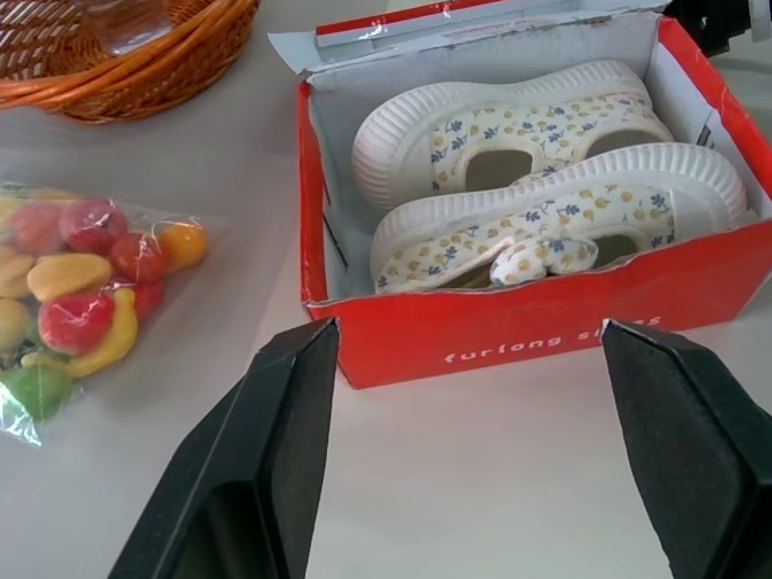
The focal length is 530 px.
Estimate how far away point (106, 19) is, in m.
0.388
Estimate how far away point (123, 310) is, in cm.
27.6
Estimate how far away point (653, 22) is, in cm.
26.2
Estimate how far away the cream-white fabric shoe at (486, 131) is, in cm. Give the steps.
True size ≈ 14.5 cm
Opposite edges: (352, 159), (649, 97)
Size in the image = √((649 − 352)² + (159 − 97)²) = 303 px
Distance from the camera = focal length × true size / size in the image = 530 × 14.5 / 303 = 25.4 cm
